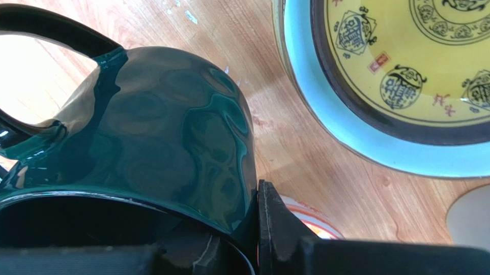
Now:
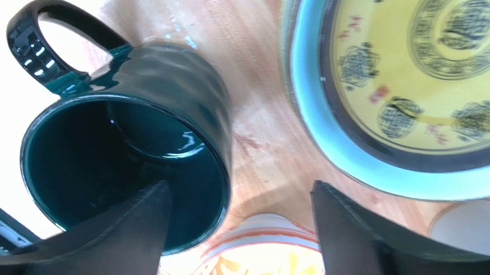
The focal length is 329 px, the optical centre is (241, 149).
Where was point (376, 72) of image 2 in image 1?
[374, 38]
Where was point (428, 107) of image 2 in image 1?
[433, 75]
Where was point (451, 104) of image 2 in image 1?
[458, 72]
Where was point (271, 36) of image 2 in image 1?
[269, 8]
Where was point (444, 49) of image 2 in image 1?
[449, 11]
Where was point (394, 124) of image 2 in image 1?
[397, 95]
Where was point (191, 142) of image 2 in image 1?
hidden
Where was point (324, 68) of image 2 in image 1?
[320, 35]
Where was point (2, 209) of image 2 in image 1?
hidden
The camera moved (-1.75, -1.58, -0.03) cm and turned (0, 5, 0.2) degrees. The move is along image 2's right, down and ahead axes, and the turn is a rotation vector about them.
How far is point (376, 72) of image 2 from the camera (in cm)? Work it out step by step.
In image 1: (374, 38)
Lens distortion: small
Corrected for the turn = (374, 38) rotated by (0, -5, -0.2) degrees = (341, 41)
Shift in x = 341 − 376 = -35 px
Pixels from centre = 341 − 241 = 100 px
Depth = (focal length × move right − pixels from centre × move ahead) / shift = (329 × (-1.75) − 100 × (-0.03)) / (-35) = (-575.75 − (-3)) / (-35) = -572.75 / (-35) = 16.4 cm
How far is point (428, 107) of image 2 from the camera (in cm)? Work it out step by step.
In image 1: (433, 75)
Lens distortion: small
Corrected for the turn = (433, 75) rotated by (0, -5, -0.2) degrees = (396, 78)
Shift in x = 396 − 428 = -32 px
Pixels from centre = 396 − 241 = 155 px
Depth = (focal length × move right − pixels from centre × move ahead) / shift = (329 × (-1.75) − 155 × (-0.03)) / (-32) = (-575.75 − (-4.65)) / (-32) = -571.1 / (-32) = 17.8 cm
